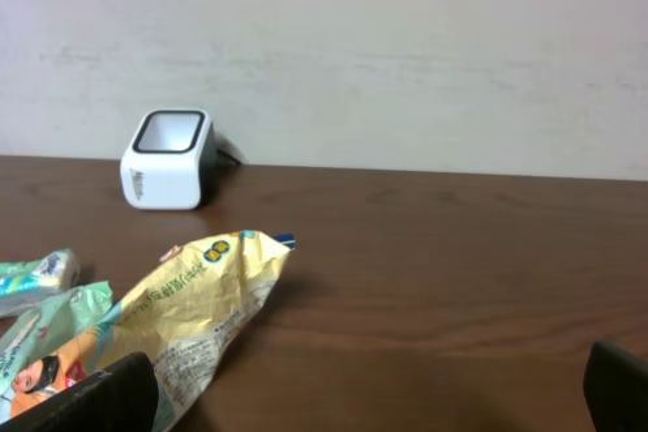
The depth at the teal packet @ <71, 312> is 29.1 cm.
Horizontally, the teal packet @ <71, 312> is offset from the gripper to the left.
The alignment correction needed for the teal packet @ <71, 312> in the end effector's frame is 20.2 cm left and 10.0 cm down.
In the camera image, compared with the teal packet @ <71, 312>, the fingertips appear lower.
